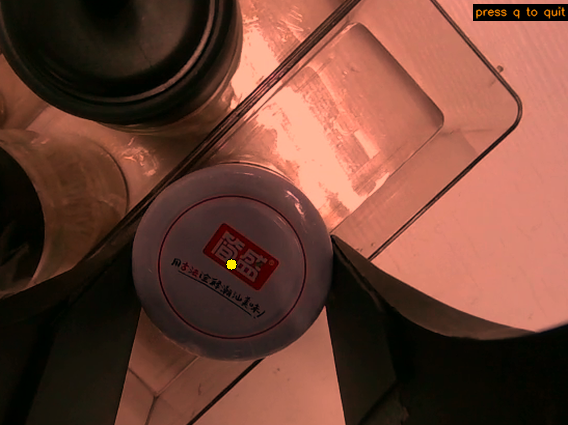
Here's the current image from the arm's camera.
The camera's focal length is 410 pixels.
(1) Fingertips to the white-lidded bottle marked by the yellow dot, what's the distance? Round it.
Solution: Roughly 3cm
